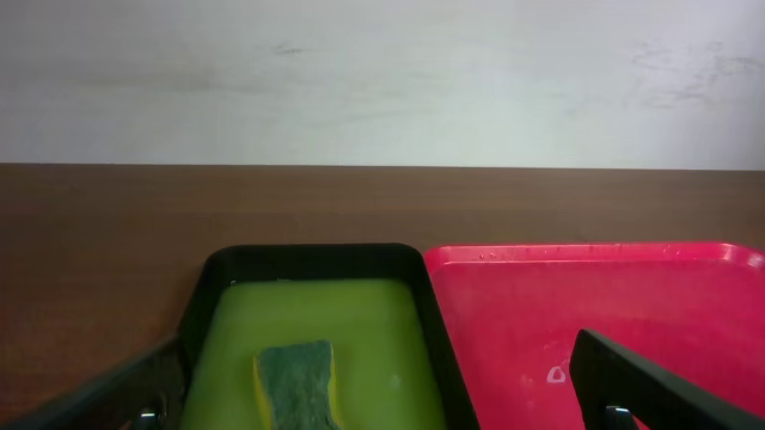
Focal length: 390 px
whats the distance to the red tray at pixel (671, 296) from the gripper fingers
[millimeters] Use a full sentence. Measured at the fingertips, my distance to the red tray at pixel (671, 296) is 414 mm.
What is the current distance between the fingertips and the sponge at pixel (295, 387) in millimeters? Reply in plain English. Straight-line range from the fingertips to the sponge at pixel (295, 387): 174 mm.
